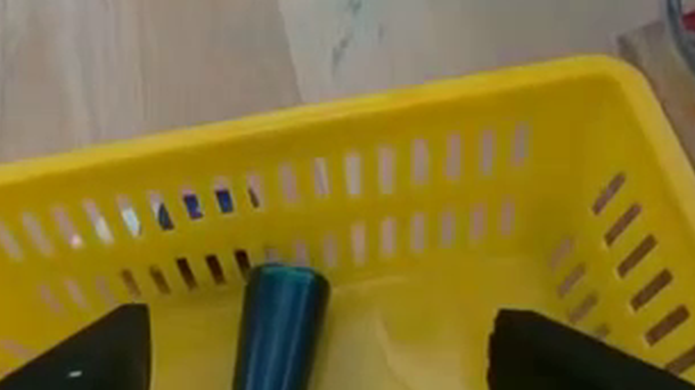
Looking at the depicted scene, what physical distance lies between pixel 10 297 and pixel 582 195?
128mm

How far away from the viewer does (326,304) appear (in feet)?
0.597

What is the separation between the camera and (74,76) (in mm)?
227

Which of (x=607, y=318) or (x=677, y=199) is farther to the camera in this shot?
(x=607, y=318)

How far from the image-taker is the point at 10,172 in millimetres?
140

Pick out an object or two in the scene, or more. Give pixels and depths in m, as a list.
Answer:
- yellow slotted plastic basket (60, 226): 0.149 m

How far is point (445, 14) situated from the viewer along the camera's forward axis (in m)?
0.234

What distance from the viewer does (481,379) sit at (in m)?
0.172

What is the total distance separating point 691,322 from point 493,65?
109 millimetres

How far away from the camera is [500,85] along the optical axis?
0.480 feet

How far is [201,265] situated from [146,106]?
0.239 feet

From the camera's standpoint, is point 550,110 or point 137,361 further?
point 550,110

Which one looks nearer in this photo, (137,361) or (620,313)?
(137,361)

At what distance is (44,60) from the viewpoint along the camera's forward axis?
231 mm

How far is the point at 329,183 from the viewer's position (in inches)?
6.21

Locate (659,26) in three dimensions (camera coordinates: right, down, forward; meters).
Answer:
(0.086, -0.047, 0.221)

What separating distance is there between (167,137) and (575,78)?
78mm

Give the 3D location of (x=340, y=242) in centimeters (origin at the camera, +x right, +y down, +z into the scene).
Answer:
(-0.2, 1.1, 17.3)
